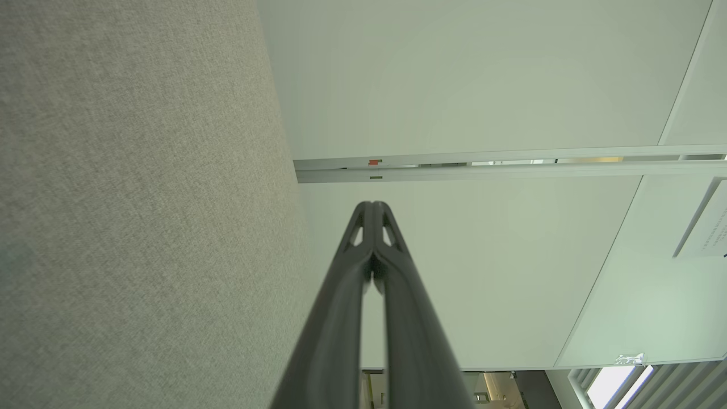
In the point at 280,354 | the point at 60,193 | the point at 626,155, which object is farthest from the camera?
the point at 626,155

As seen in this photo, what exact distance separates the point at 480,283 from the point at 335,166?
637mm

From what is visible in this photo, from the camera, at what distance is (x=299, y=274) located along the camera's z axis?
42.0 centimetres

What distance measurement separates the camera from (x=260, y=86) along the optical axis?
32.2 centimetres

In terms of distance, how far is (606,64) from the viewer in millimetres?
599

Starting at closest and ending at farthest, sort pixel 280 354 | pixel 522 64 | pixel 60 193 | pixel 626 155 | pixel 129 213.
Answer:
pixel 60 193 < pixel 129 213 < pixel 280 354 < pixel 522 64 < pixel 626 155

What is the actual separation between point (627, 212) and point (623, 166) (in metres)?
0.168

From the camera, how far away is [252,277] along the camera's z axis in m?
0.282

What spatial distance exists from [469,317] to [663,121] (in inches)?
32.34

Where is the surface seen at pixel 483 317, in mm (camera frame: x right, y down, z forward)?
(447, 461, 1024)

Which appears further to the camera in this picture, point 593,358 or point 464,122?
point 593,358

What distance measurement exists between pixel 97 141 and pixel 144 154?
0.028 m

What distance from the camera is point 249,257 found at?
0.913ft

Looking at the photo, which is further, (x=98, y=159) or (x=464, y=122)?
(x=464, y=122)

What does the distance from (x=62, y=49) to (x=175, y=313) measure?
0.536ft

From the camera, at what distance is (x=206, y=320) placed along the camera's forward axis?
21.3cm

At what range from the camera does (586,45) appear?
0.585m

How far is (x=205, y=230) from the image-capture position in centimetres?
21.5

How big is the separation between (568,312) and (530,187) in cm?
56.9

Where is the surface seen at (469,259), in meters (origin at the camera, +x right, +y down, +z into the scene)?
(0.343, 0.211, 0.898)

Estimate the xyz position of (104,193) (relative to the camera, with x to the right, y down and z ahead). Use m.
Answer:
(-0.137, 0.000, 0.141)

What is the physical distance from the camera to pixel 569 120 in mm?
664

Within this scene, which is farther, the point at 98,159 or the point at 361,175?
the point at 361,175
